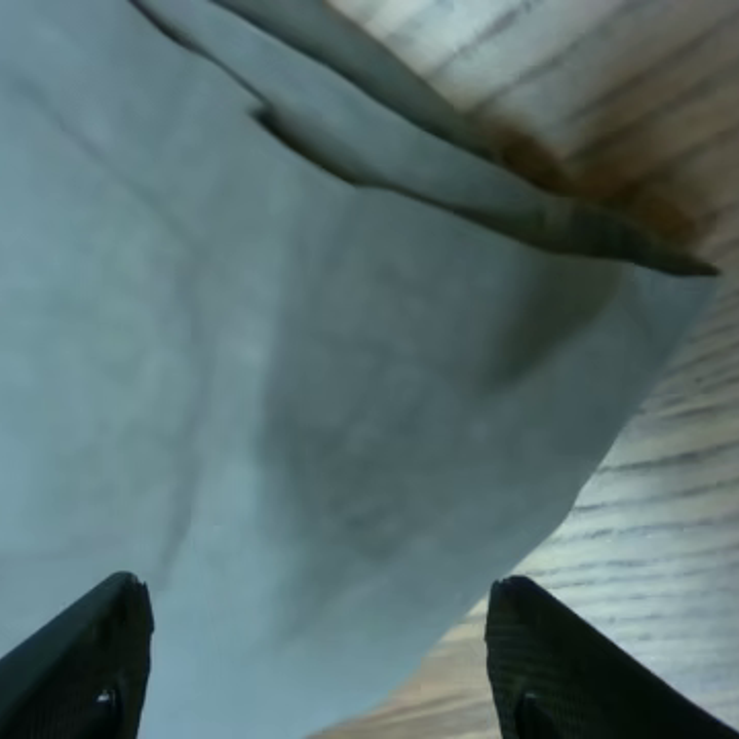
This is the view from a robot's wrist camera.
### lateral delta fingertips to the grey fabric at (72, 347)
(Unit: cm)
Just about 6.4 centimetres left.

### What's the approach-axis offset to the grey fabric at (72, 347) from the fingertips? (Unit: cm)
8.7 centimetres forward.

